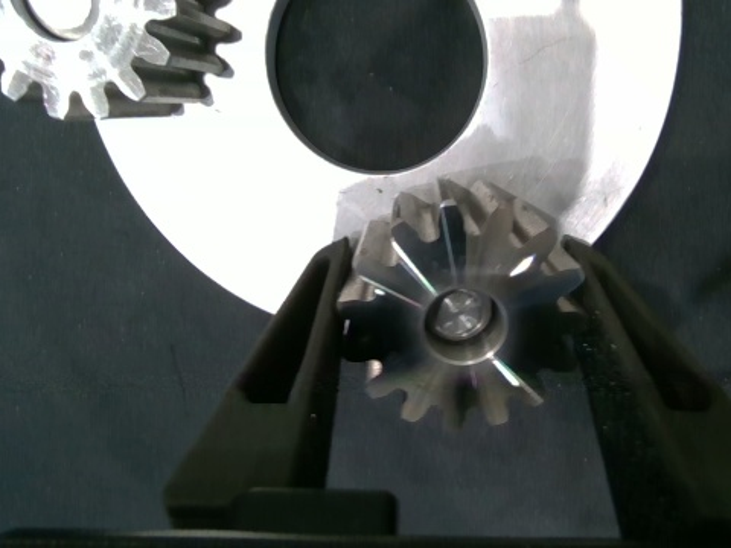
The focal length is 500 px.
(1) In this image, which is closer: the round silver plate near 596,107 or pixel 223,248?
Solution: the round silver plate near 596,107
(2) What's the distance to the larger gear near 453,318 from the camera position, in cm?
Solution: 9.9 cm
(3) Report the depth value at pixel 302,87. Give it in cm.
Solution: 12.2 cm
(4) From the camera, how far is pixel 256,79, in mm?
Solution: 118 mm
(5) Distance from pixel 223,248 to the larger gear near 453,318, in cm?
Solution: 6.6 cm
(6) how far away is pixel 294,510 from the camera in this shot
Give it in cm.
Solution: 6.3 cm
